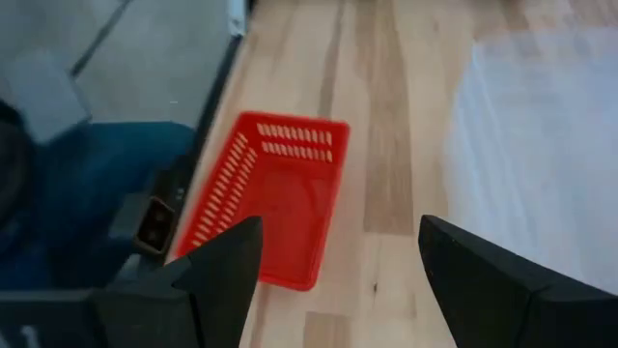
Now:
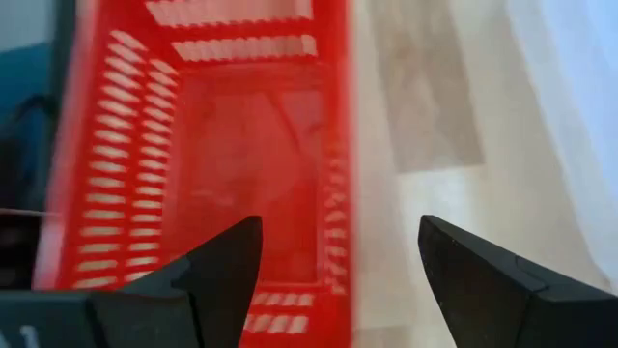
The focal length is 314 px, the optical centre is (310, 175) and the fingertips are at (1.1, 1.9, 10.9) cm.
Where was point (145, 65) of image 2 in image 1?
[245, 149]
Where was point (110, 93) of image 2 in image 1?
[229, 159]
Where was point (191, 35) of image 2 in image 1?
[271, 140]
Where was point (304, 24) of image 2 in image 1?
[327, 146]
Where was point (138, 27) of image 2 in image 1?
[248, 132]
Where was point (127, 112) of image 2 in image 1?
[232, 170]
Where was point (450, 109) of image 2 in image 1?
[400, 204]
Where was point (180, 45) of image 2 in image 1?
[264, 143]
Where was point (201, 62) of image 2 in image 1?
[270, 153]
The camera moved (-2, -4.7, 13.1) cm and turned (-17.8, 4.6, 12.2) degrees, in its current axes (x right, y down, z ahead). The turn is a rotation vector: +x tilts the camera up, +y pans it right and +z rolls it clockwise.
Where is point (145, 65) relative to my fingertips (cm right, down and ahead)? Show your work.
Match in image 1: (245, 149)
Lens distortion: small
Corrected for the turn = (245, 149) rotated by (17.8, -4.6, -12.2) degrees = (197, 63)
Disparity in x = 197 − 145 = 52 px
Pixels from centre = 197 − 310 = -113 px
Depth = (focal length × move right − pixels from centre × move ahead) / disparity = (314 × (-2) − (-113) × 13.1) / 52 = (-628 − (-1480.3)) / 52 = 852.3 / 52 = 16.4 cm
Right of the camera = (x − centre x) × depth / focal length = (145 − 310) × 16.4 / 314 = -8.6 cm
Down from the camera = (y − centre y) × depth / focal length = (65 − 175) × 16.4 / 314 = -5.7 cm
From the fingertips = (right, down, depth) − fingertips = (-8.6, -5.7, 16.4) − (1.1, 1.9, 10.9) = (-9.7, -7.6, 5.5) cm
Would closing now pinch that exact spot? no
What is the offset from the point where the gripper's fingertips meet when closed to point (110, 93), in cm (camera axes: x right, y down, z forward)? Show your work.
Match in image 1: (229, 159)
Lens distortion: small
Corrected for the turn = (229, 159) rotated by (17.8, -4.6, -12.2) degrees = (183, 78)
Disparity in x = 183 − 110 = 73 px
Pixels from centre = 183 − 310 = -127 px
Depth = (focal length × move right − pixels from centre × move ahead) / disparity = (314 × (-2) − (-127) × 13.1) / 73 = (-628 − (-1663.7)) / 73 = 1035.7 / 73 = 14.2 cm
Right of the camera ≈ -9.2 cm
Down from the camera ≈ -3.8 cm
From the fingertips = (right, down, depth) − fingertips = (-9.2, -3.8, 14.2) − (1.1, 1.9, 10.9) = (-10.3, -5.7, 3.3) cm
Would closing now pinch that exact spot? no
